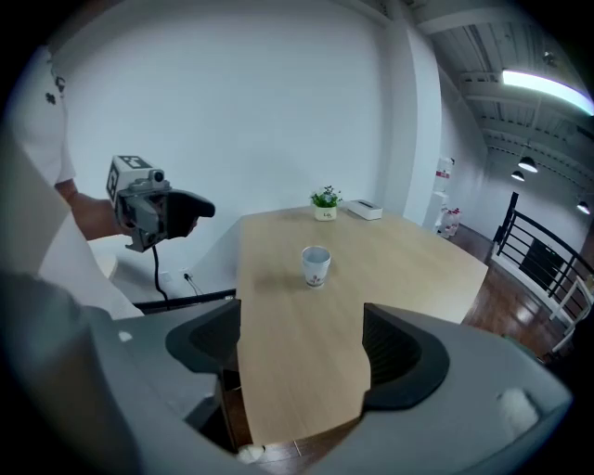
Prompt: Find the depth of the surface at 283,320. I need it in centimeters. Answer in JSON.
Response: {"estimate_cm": 30.0}

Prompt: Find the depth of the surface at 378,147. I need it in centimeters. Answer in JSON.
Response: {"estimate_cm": 91.5}

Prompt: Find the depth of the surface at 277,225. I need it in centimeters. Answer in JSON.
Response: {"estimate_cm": 72.9}

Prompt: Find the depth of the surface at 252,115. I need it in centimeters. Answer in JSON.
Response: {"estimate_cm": 62.7}

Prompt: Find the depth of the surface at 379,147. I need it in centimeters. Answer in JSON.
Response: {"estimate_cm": 91.4}

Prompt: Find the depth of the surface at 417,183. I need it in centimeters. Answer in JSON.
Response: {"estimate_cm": 89.5}

